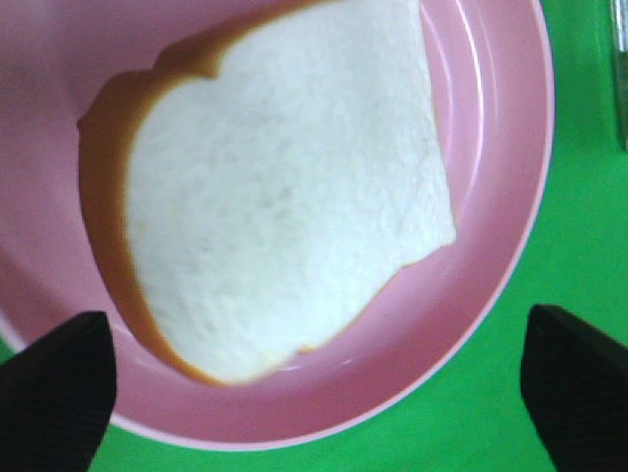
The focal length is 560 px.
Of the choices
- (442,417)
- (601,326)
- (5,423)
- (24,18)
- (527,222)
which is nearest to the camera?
(5,423)

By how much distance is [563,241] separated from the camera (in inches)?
11.55

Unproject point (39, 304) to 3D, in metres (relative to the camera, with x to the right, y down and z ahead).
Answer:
(-0.082, 0.020, 0.173)

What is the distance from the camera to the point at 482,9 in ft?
0.68

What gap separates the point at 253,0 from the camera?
18.2cm

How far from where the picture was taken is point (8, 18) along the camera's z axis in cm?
14.7

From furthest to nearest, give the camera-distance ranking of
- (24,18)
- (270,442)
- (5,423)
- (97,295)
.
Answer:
(270,442) → (97,295) → (24,18) → (5,423)

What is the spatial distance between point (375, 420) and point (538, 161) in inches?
5.59

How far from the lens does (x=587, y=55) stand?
0.853 feet

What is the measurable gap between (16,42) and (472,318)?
7.47 inches

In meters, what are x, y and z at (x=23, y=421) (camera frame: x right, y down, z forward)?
(-0.044, 0.028, 0.088)

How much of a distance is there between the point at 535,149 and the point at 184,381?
162 millimetres

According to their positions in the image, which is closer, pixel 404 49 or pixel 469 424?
pixel 404 49

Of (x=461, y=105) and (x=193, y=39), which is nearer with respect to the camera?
(x=193, y=39)

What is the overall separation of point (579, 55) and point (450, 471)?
0.726 ft

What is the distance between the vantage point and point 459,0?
20.7 centimetres

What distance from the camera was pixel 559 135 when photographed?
0.27 meters

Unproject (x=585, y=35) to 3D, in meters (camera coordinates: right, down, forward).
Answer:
(0.125, -0.092, 0.255)

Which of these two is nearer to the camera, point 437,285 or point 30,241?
point 30,241

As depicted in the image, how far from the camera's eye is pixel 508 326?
0.30m

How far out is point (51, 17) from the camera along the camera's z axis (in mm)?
158

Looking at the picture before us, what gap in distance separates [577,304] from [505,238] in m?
0.11

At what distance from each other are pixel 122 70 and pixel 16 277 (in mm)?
69
